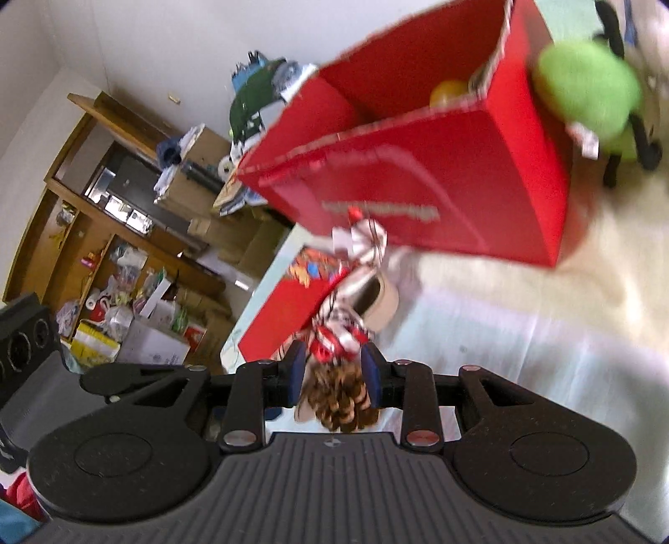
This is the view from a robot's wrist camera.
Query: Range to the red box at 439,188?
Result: 15.3 centimeters
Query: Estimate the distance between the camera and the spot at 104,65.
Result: 129.1 centimeters
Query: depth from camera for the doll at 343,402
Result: 17.0 centimeters
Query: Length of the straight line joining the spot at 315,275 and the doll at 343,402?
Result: 12.3 centimeters
